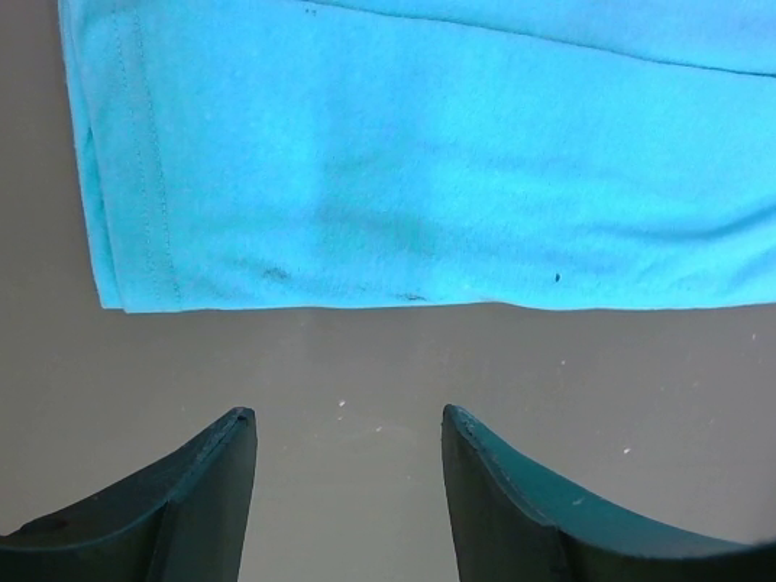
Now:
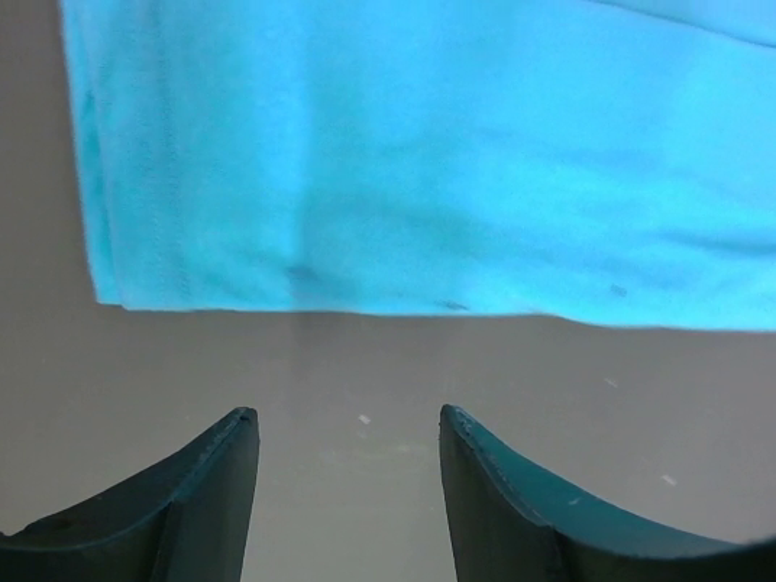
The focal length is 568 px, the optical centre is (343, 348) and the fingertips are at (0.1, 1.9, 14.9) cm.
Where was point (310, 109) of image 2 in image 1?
[277, 134]
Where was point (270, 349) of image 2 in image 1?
[254, 343]
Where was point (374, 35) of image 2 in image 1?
[329, 69]
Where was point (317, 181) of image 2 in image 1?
[287, 195]
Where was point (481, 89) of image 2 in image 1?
[426, 110]
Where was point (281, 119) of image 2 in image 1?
[253, 144]
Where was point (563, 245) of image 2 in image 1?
[506, 240]
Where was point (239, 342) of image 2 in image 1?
[227, 338]
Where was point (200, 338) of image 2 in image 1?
[192, 335]
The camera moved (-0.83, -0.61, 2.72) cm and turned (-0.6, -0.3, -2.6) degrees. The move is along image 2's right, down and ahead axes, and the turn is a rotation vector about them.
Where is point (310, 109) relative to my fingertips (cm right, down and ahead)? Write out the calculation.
Same point in image 1: (277, 134)
Lens distortion: small
With the camera's turn undone = (277, 134) rotated by (0.6, 0.3, 2.6) degrees = (290, 125)
Disparity in x = 290 - 310 = -20 px
Pixels from centre = 290 - 343 = -53 px
Depth = (focal length * move right - pixels from centre * move ahead) / disparity = (568 * (-0.83) - (-53) * 2.72) / (-20) = (-471.44 - (-144.16)) / (-20) = -327.28 / (-20) = 16.4 cm
Right of the camera = (x - centre x) * depth / focal length = (310 - 343) * 16.4 / 568 = -1.0 cm
Down from the camera = (y - centre y) * depth / focal length = (109 - 348) * 16.4 / 568 = -6.9 cm
From the fingertips = (right, down, depth) - fingertips = (-1.0, -6.9, 16.4) - (0.1, 1.9, 14.9) = (-1.1, -8.8, 1.5) cm
Between the fingers? no
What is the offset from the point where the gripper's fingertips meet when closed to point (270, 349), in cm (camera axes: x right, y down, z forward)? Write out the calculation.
Same point in image 1: (254, 343)
Lens distortion: small
With the camera's turn undone = (254, 343) rotated by (0.6, 0.3, 2.6) degrees = (257, 333)
Disparity in y = 333 - 349 = -16 px
Pixels from centre = 333 - 348 = -15 px
Depth = (focal length * move down - pixels from centre * move ahead) / disparity = (568 * (-0.61) - (-15) * 2.72) / (-16) = (-346.48 - (-40.8)) / (-16) = -305.68 / (-16) = 19.1 cm
Right of the camera = (x - centre x) * depth / focal length = (270 - 343) * 19.1 / 568 = -2.5 cm
Down from the camera = (y - centre y) * depth / focal length = (349 - 348) * 19.1 / 568 = 0.0 cm
From the fingertips = (right, down, depth) - fingertips = (-2.5, 0.0, 19.1) - (0.1, 1.9, 14.9) = (-2.6, -1.9, 4.2) cm
Between the fingers? no
